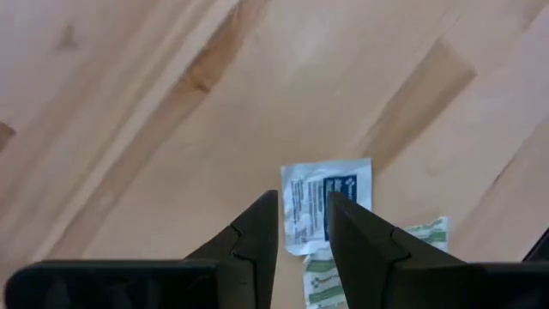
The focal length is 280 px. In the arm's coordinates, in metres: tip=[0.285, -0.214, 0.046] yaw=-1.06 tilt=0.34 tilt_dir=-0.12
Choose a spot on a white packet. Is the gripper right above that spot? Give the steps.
White packet: at (311, 179)
Where the gripper would land: (280, 187)
Offset right in the picture ≈ 0.017 m
Offset up in the picture ≈ 0.004 m
Picture right, in the arm's axes = (cos(yaw), sin(yaw)) = (cos(-1.06), sin(-1.06)) = (0.489, -0.872)
Picture up, in the arm's axes = (-sin(yaw), cos(yaw)) = (0.872, 0.489)
Move = offset right × picture right + offset up × picture up = 0.017 × (0.489, -0.872) + 0.004 × (0.872, 0.489) = (0.012, -0.013) m
Target = tip + move = (0.285, -0.214) + (0.012, -0.013) = (0.297, -0.227) m
Distance to move = √(0.012² + (-0.013)²) = 0.018 m
Lined up (within 0.02 m)? 0.018 < 0.02, so yes
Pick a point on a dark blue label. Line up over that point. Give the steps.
Dark blue label: at (341, 184)
Where the gripper would land: (280, 187)
Offset right in the picture ≈ 0.035 m
Offset up in the picture ≈ 0.000 m
Picture right, in the arm's axes = (cos(yaw), sin(yaw)) = (cos(-1.06), sin(-1.06)) = (0.489, -0.872)
Picture up, in the arm's axes = (-sin(yaw), cos(yaw)) = (0.872, 0.489)
Move = offset right × picture right + offset up × picture up = 0.035 × (0.489, -0.872) + 0.000 × (0.872, 0.489) = (0.017, -0.031) m
Target = tip + move = (0.285, -0.214) + (0.017, -0.031) = (0.302, -0.245) m
Distance to move = √(0.017² + (-0.031)²) = 0.035 m
Lined up to begin with (within 0.02 m)? 0.035 ≥ 0.02, so no
